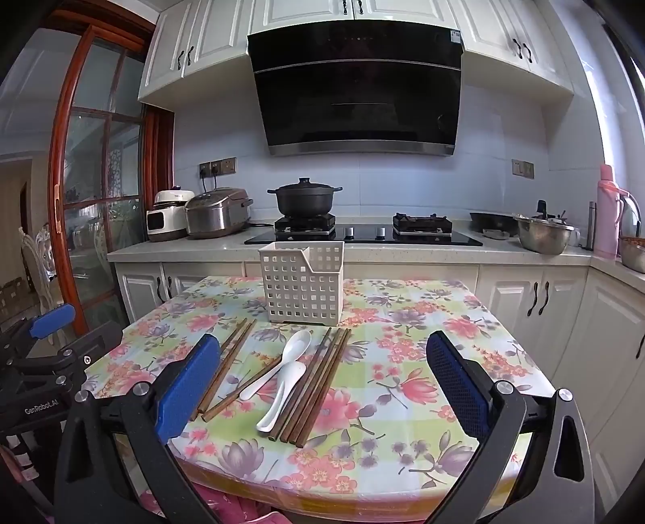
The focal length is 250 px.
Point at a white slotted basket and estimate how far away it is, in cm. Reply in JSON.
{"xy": [301, 273], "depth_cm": 44.0}
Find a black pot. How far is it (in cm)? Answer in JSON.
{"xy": [303, 199], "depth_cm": 89.4}
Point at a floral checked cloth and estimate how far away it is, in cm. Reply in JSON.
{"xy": [386, 450], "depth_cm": 19.9}
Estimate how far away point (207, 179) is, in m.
1.31
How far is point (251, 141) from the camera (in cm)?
120.9
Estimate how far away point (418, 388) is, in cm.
28.5
